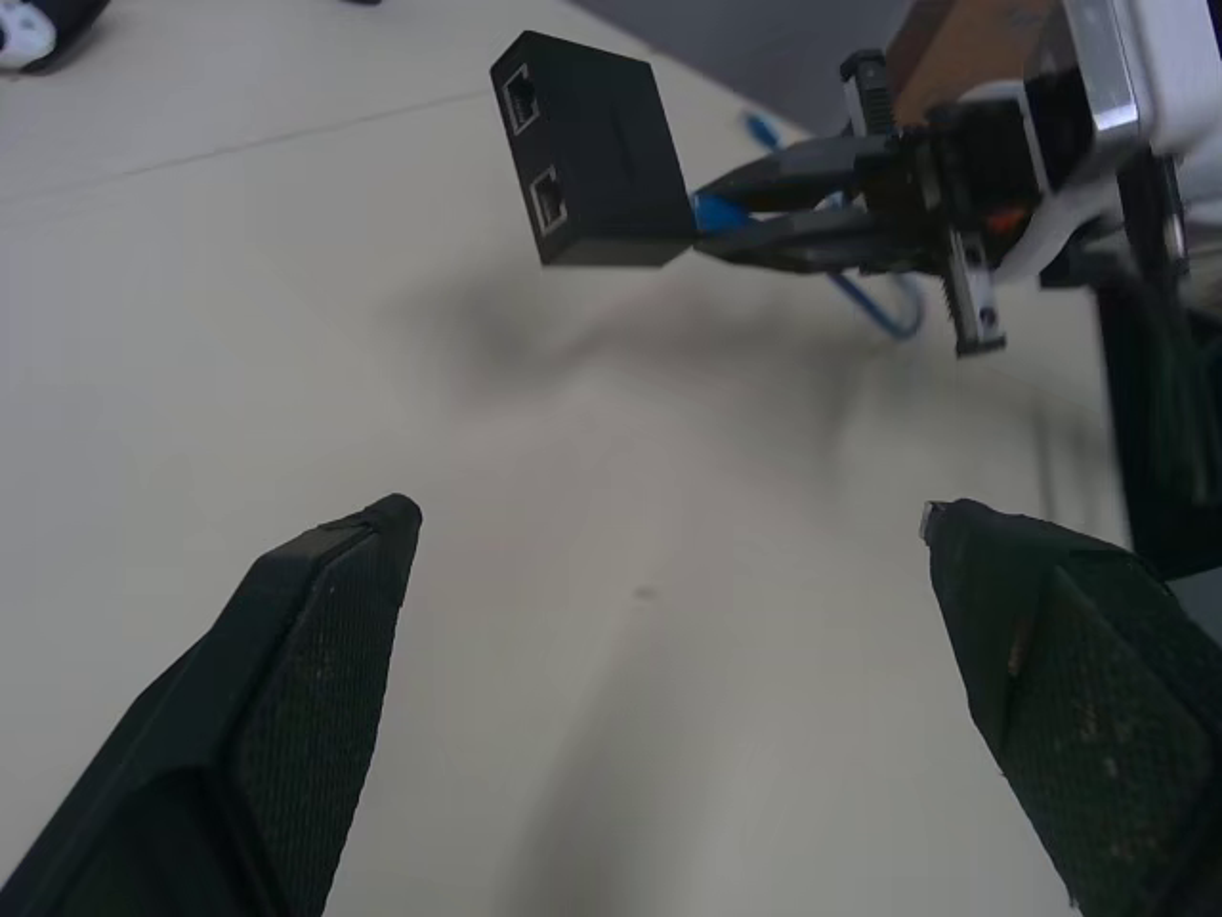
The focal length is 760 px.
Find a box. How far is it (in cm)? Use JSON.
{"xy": [587, 148], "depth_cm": 19.6}
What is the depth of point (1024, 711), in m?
0.076
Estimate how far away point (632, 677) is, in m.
0.217
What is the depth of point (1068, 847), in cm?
7.0
